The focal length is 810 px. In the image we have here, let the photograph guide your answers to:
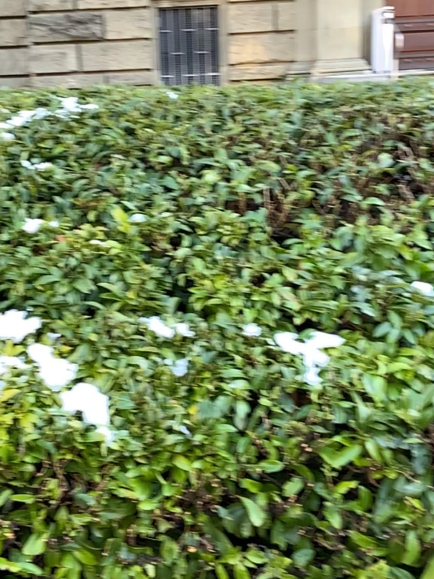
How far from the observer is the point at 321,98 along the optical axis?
3.25 metres

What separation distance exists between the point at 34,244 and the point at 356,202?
3.48 feet

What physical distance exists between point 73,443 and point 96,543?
0.28 metres

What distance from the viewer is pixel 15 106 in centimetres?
329

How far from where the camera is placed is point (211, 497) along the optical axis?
2.12 meters

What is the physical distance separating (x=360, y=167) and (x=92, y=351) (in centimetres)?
116

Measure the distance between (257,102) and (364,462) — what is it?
1670mm

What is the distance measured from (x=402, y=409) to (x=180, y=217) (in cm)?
95

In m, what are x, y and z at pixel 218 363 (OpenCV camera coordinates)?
(0.00, 0.20, 2.18)

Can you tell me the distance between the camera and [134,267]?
2.41 metres

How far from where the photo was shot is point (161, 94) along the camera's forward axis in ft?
11.1

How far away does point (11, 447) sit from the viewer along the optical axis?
6.56ft

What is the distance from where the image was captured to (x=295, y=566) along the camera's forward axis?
213 cm

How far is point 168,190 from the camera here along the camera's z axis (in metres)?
2.72

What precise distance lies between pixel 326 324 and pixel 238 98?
4.32 ft

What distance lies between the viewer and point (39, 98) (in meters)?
3.39

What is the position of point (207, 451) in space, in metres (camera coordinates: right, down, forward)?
(-0.03, 0.40, 2.06)

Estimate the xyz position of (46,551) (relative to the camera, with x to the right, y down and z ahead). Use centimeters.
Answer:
(-43, 65, 205)
